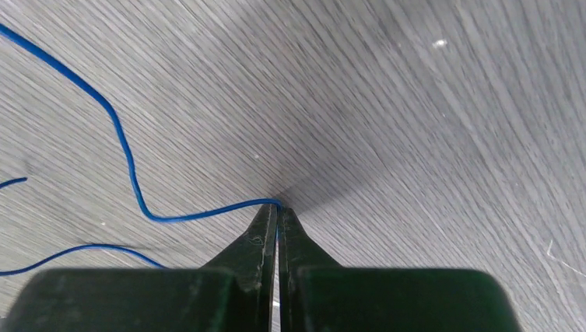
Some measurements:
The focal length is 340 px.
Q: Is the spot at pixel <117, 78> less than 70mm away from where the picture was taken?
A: no
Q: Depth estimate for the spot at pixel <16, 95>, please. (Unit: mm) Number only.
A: 114
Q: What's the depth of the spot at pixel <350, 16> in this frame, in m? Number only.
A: 0.100
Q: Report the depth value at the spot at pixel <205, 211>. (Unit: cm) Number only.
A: 15.1
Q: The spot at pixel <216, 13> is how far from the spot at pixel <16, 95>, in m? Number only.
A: 0.078
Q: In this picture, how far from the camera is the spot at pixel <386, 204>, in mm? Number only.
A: 150
